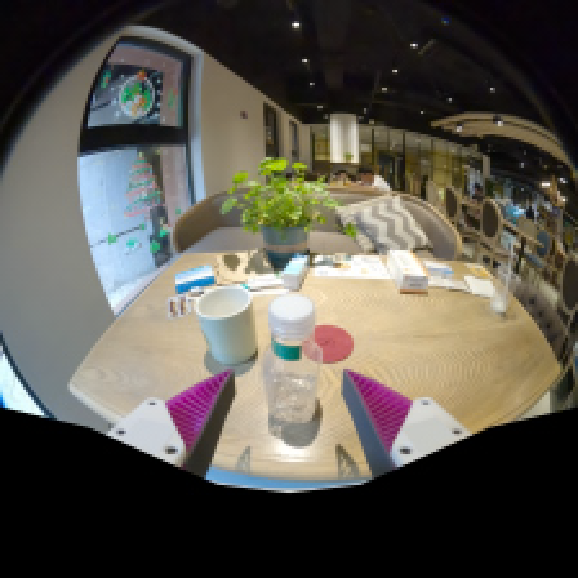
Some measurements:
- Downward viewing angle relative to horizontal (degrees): 32
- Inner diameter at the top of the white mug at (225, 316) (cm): 8.0
